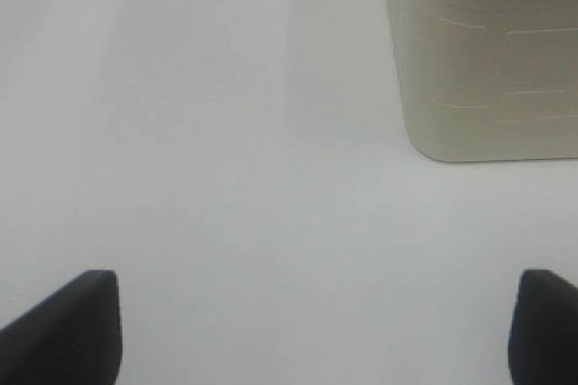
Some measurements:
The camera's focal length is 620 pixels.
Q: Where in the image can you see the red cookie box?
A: not found
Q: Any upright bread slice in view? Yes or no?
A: no
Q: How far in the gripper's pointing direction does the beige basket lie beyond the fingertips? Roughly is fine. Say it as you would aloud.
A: two hundred sixty-two millimetres
